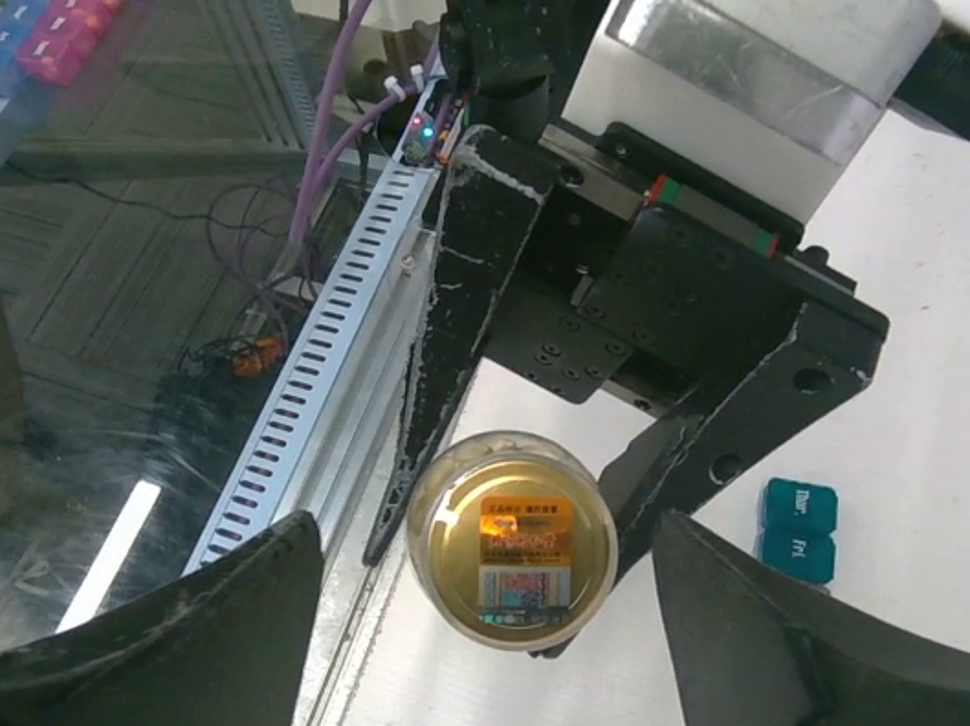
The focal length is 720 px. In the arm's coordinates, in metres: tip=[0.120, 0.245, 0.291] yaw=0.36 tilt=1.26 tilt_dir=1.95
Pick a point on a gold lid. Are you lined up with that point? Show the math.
Gold lid: pixel (519, 536)
Going straight down, the gripper lands at: (489, 529)
Error right in the image ≈ 0.006 m
Error up in the image ≈ -0.004 m
Image right, in the arm's axes = (cos(yaw), sin(yaw)) = (cos(0.36), sin(0.36)) = (0.936, 0.352)
Image up, in the arm's axes = (-sin(yaw), cos(yaw)) = (-0.352, 0.936)
Move = error right × image right + error up × image up = 0.006 × (0.936, 0.352) + (-0.004) × (-0.352, 0.936) = (0.007, -0.002) m
Target = tip + move = (0.120, 0.245) + (0.007, -0.002) = (0.127, 0.243) m
Length of the move = √(0.007² + (-0.002)²) = 0.007 m
Lined up (within 0.02 m)? 0.007 < 0.02, so yes
